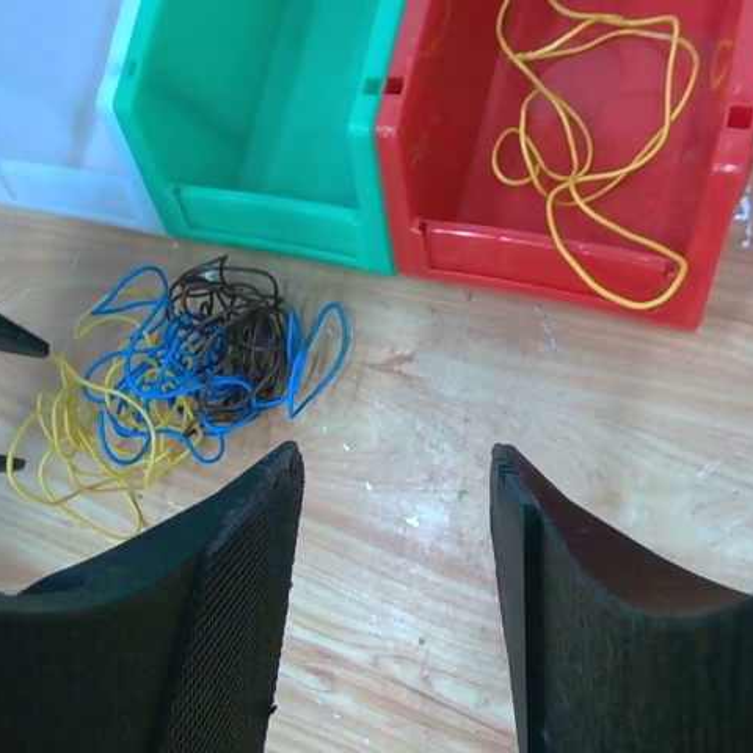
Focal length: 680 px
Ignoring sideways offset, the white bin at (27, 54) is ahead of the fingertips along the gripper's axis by 27.1 cm.
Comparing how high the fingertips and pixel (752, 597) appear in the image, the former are higher.
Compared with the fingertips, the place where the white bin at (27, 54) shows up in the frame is higher.
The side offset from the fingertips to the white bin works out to 20.3 cm to the left.
